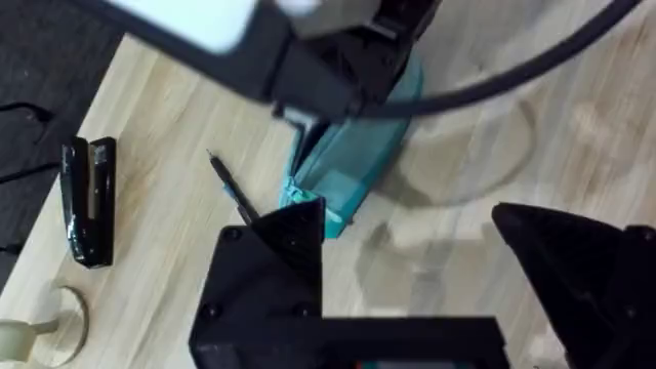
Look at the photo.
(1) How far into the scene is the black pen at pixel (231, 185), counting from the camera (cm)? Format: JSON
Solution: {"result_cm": 46.3}
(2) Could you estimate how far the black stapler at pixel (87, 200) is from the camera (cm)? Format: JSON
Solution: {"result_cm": 49.9}
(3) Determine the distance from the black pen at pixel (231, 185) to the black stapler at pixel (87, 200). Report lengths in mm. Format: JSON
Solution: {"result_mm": 205}
